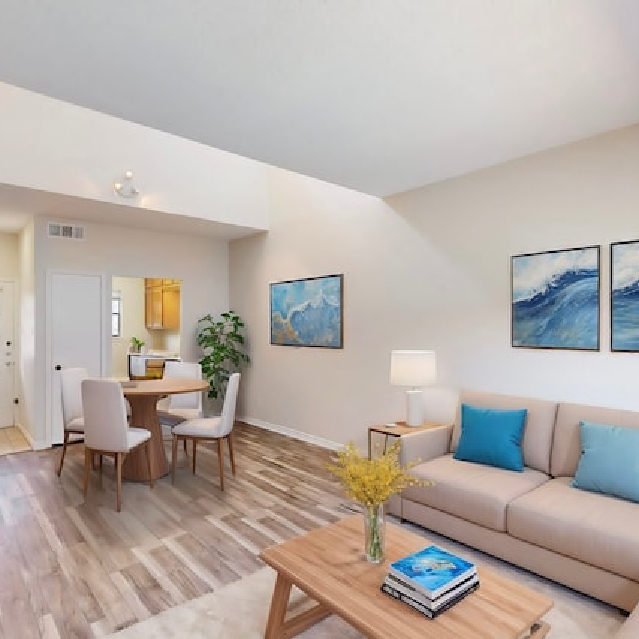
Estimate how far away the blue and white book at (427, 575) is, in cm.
164.3
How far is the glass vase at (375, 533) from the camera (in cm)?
185.3
